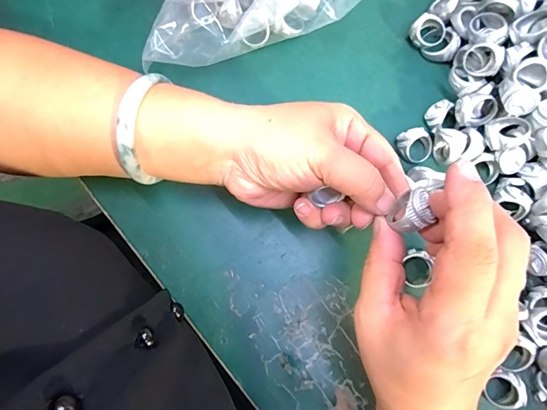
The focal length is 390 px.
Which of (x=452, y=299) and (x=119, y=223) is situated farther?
(x=119, y=223)

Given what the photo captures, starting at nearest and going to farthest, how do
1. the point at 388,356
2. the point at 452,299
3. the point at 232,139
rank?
the point at 452,299, the point at 388,356, the point at 232,139

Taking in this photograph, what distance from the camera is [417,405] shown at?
18.8 centimetres

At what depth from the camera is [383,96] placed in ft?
1.014

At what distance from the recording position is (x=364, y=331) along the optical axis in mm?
203

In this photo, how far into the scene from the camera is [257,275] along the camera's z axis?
279 millimetres

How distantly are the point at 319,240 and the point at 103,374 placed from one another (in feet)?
0.557

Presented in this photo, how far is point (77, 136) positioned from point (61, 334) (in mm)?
113

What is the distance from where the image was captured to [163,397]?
0.588ft

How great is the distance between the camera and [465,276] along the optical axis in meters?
0.159

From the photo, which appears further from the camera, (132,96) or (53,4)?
(53,4)

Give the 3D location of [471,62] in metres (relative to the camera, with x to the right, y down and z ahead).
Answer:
(0.151, -0.109, 0.303)

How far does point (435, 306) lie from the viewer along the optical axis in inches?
6.62

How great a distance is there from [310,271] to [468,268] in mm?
137

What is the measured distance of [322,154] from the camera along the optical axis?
0.655 ft

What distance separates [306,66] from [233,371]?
0.234 metres

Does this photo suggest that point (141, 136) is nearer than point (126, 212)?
Yes

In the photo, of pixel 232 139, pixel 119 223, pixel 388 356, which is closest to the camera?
pixel 388 356

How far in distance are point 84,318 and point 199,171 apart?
100 millimetres

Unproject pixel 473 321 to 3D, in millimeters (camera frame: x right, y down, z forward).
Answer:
(80, 47, 162)

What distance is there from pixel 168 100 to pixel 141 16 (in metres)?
0.131

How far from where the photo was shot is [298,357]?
0.271 m

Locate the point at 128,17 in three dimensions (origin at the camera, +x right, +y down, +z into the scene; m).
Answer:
(-0.115, -0.149, 0.304)
